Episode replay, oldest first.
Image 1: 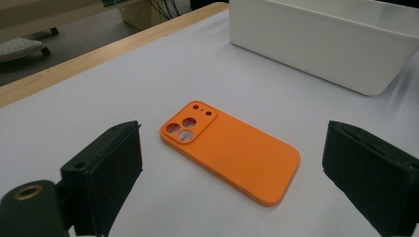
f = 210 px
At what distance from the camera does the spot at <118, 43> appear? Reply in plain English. I'd say 44.8 centimeters.
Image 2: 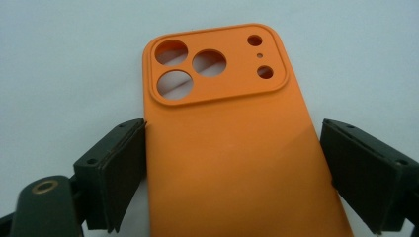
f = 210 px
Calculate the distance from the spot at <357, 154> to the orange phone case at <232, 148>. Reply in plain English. Just about 4.0 centimeters.
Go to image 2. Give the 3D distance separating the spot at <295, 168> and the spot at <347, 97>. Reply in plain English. Somewhere around 5.8 centimeters.
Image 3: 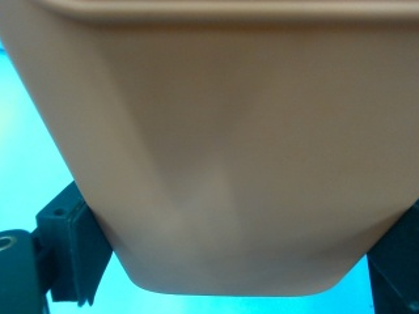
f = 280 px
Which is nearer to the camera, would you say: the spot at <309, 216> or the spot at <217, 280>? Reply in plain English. The nearer one is the spot at <309, 216>.
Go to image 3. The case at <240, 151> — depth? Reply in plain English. Estimated at 4.9 centimeters.
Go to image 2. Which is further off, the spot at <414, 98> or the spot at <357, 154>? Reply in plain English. The spot at <414, 98>, I'd say.
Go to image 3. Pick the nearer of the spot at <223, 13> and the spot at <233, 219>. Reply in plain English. It looks like the spot at <223, 13> is nearer.
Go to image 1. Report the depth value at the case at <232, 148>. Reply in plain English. It's 23.0 centimeters away.
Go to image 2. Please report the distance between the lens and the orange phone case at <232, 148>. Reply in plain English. Roughly 8.2 centimeters from the viewpoint.
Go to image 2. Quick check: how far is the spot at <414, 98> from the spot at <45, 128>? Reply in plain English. Around 18.9 centimeters.
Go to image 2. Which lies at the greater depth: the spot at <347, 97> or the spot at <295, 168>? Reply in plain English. The spot at <347, 97> is more distant.
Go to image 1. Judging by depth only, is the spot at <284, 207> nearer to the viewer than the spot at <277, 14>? Yes
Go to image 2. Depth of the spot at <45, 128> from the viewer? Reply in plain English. 10.6 centimeters, roughly.
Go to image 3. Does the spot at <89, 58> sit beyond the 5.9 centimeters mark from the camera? No
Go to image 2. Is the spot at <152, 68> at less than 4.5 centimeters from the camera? No
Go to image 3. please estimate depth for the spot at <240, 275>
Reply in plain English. 9.0 centimeters from the camera.
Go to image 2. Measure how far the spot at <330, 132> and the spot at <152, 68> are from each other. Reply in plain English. Looks like 7.7 centimeters.
